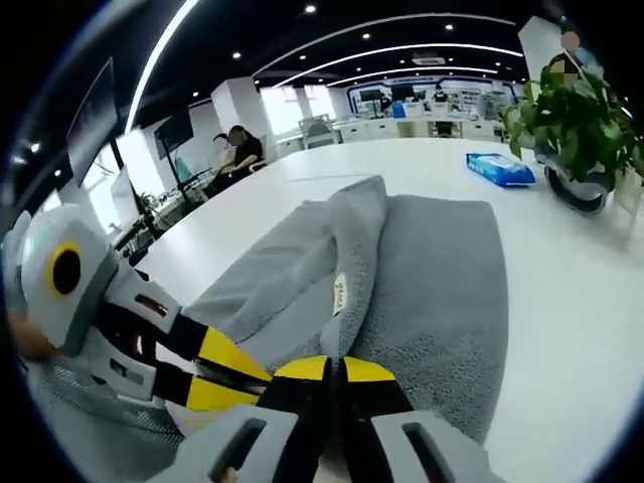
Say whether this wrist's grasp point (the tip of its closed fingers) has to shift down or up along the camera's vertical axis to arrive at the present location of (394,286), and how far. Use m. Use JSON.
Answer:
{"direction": "up", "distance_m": 0.030}

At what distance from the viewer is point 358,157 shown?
2.227 feet

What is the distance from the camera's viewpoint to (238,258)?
1.042ft

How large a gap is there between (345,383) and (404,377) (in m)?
0.060

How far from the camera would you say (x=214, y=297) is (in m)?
0.229

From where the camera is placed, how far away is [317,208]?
1.181 ft

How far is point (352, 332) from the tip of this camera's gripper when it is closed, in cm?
1.0

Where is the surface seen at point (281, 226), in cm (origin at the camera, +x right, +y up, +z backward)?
(-8.2, 5.0, -34.2)

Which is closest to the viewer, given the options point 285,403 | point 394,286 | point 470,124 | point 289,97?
point 285,403

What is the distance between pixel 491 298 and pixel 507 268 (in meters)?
0.059

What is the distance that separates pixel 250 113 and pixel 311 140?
192.2cm

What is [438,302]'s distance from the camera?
158mm

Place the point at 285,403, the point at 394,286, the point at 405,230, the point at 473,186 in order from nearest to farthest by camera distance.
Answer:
the point at 285,403, the point at 394,286, the point at 405,230, the point at 473,186

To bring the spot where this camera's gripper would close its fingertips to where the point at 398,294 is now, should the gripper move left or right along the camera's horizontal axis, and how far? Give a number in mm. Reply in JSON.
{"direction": "right", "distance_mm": 47}

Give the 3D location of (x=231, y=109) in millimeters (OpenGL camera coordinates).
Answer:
(-1890, 2832, -2998)

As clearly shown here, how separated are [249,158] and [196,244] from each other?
6.783 feet

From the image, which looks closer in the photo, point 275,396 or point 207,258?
point 275,396

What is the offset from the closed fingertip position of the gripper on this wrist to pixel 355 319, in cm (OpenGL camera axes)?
(0.6, 1.3, -1.4)

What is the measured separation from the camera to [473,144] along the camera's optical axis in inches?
24.18

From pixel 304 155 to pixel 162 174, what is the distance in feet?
13.167

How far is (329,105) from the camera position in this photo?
5.430m

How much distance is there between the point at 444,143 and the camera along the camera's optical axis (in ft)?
2.223

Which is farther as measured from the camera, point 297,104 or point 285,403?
point 297,104

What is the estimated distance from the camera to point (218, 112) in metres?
3.132

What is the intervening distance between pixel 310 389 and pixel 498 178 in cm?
46.0

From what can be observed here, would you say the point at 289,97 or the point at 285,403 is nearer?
the point at 285,403

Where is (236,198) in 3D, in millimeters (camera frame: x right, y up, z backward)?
(-318, 199, -650)
